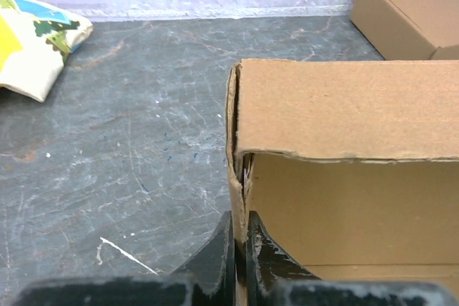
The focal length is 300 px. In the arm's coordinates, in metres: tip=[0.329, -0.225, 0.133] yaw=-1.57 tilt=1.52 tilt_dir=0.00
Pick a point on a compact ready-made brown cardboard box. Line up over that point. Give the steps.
Compact ready-made brown cardboard box: pixel (354, 157)
Going straight down, the gripper lands at: (238, 219)
Gap right in the picture ≈ 0.031 m
Gap up in the picture ≈ -0.017 m (measured in the arm's xy plane; from this camera angle, the point appears above the landing spot)
Picture right, in the arm's axes = (cos(yaw), sin(yaw)) = (cos(-1.57), sin(-1.57)) = (0.001, -1.000)
Picture up, in the arm's axes = (-sin(yaw), cos(yaw)) = (1.000, 0.001)
Move = gap right * picture right + gap up * picture up = 0.031 * (0.001, -1.000) + (-0.017) * (1.000, 0.001) = (-0.017, -0.031) m
Goal = tip + move = (0.329, -0.225) + (-0.017, -0.031) = (0.312, -0.256) m
Distance to move = sqrt((-0.017)^2 + (-0.031)^2) = 0.035 m
Lined up before moving (within 0.02 m)? 0.035 >= 0.02, so no
